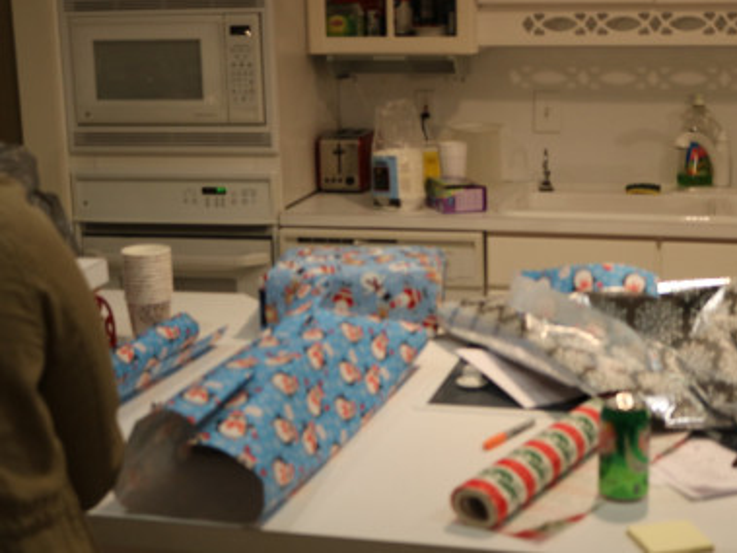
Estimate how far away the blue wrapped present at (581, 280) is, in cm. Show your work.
Endpoints: (522, 275), (657, 278)
Physical size: about 24.5 cm
Apparent size = sqrt((657 - 522)^2 + (278 - 275)^2) = 135 px
Focal length: about 1030 px
Depth = focal length * physical size / apparent size = 1030 * 24.5 / 135 = 186.9 cm
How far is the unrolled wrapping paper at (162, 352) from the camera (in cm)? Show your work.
Endpoints: (118, 392), (226, 327)
Physical size: about 19.8 cm
Apparent size = sqrt((226 - 118)^2 + (392 - 327)^2) = 126 px
Depth = focal length * physical size / apparent size = 1030 * 19.8 / 126 = 161.9 cm
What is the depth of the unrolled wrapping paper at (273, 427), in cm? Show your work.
Endpoints: (133, 512), (411, 323)
Physical size: about 41.2 cm
Apparent size = sqrt((411 - 133)^2 + (512 - 323)^2) = 336 px
Depth = focal length * physical size / apparent size = 1030 * 41.2 / 336 = 126.3 cm
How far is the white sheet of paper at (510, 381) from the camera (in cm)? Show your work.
Endpoints: (455, 349), (570, 400)
Physical size: about 19.7 cm
Apparent size = sqrt((570 - 455)^2 + (400 - 349)^2) = 126 px
Depth = focal length * physical size / apparent size = 1030 * 19.7 / 126 = 161.0 cm
